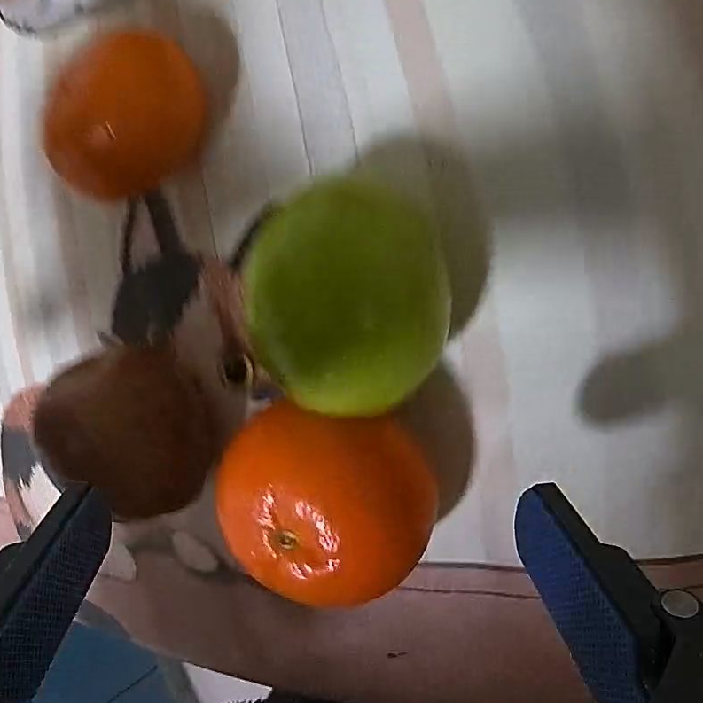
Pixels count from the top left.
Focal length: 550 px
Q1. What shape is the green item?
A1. Round, roughly like a ball

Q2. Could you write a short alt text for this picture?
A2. A gripper's two dark blue fingers reach toward several pieces of fruit on a striped cloth with a cartoon animal print.

Q3. Does a 3 centimetres opening suffice to grasp the green apple @ column 346, row 295 across its width?
A3. No.

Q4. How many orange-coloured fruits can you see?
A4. There are two orange-coloured fruits.

